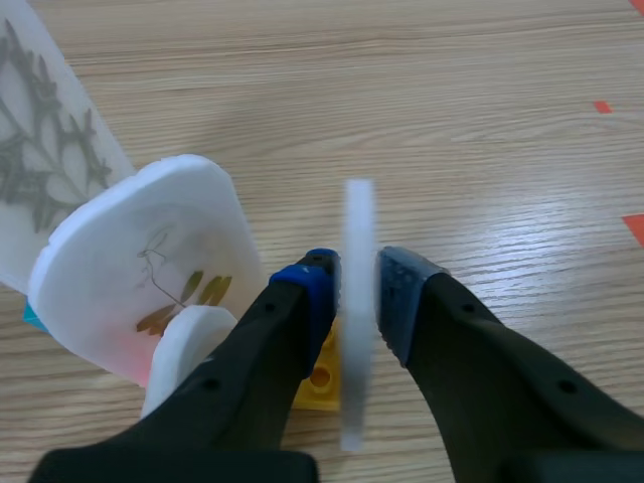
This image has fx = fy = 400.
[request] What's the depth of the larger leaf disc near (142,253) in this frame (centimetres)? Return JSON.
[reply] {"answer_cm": 9.5}
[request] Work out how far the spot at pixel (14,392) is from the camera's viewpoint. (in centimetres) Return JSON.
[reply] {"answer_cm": 15.7}
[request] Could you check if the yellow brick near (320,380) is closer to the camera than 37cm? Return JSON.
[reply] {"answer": true}
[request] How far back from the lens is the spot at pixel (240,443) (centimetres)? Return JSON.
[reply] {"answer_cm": 7.4}
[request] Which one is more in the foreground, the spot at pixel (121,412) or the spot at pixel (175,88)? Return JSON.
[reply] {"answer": "spot at pixel (121,412)"}
